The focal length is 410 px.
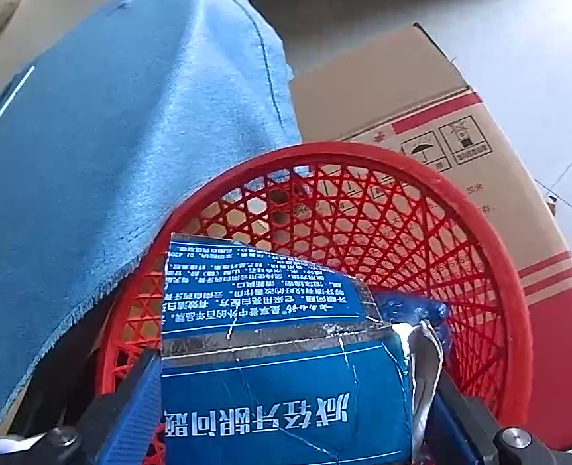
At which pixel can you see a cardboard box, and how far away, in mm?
(442,123), 356 mm

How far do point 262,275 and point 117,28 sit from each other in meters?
0.46

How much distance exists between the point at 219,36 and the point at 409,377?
0.31 m

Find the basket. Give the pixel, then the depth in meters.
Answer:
(495, 268), 0.147 meters

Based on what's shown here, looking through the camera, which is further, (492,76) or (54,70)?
(492,76)

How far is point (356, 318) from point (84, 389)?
7.65 inches

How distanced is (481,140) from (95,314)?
33.3 centimetres

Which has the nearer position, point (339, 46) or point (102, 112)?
point (102, 112)

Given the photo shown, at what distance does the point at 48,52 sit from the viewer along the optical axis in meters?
0.69

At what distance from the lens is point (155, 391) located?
0.326 feet

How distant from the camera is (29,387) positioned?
18.8cm

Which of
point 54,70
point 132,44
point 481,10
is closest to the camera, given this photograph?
point 132,44

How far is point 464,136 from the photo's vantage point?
0.34m

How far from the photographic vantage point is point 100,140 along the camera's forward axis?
0.28 metres

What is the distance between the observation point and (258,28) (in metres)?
0.37

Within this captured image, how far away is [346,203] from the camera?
250 mm

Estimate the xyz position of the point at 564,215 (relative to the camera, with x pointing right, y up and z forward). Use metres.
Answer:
(0.517, 0.036, 0.631)

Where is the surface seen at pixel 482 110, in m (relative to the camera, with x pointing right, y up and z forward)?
(0.185, 0.116, 0.341)

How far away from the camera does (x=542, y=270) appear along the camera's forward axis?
0.25 metres
